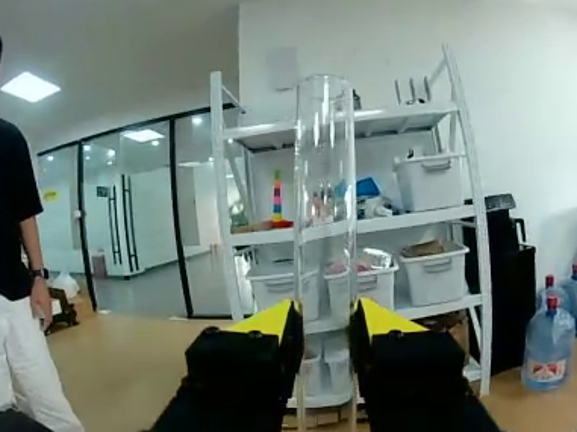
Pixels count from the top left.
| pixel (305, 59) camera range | 1.83 m. |
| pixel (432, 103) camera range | 1.25 m. |
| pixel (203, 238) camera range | 3.38 m. |
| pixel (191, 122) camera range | 3.39 m. |
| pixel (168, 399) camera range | 1.72 m. |
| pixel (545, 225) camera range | 1.54 m. |
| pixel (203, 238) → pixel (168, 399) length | 1.91 m. |
